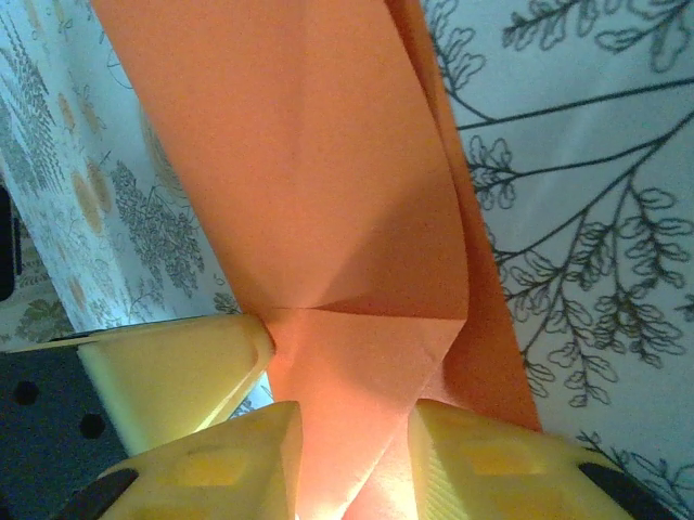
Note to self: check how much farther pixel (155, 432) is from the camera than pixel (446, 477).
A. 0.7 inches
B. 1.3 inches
B
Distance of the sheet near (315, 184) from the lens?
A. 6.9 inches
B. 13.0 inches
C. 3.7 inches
C
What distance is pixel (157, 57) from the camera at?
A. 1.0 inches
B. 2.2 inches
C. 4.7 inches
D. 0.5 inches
C
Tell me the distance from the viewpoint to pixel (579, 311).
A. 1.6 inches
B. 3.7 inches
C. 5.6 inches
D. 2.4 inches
D
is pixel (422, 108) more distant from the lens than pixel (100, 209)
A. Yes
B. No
B
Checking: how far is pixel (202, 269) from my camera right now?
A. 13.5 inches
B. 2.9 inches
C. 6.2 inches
C
